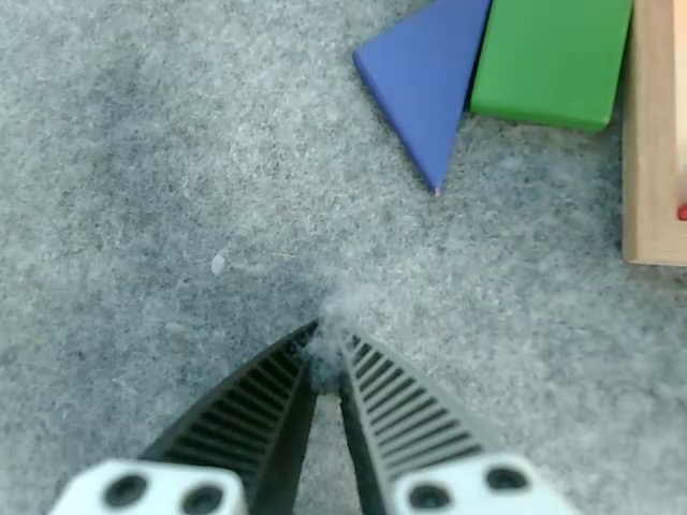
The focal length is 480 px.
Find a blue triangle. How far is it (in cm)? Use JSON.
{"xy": [429, 81], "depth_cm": 13.4}
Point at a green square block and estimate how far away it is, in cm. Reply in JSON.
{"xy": [553, 59], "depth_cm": 12.8}
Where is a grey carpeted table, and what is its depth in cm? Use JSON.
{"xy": [162, 161], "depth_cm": 15.5}
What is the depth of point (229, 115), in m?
0.152
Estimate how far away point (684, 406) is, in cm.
11.9
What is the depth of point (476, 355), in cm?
12.9
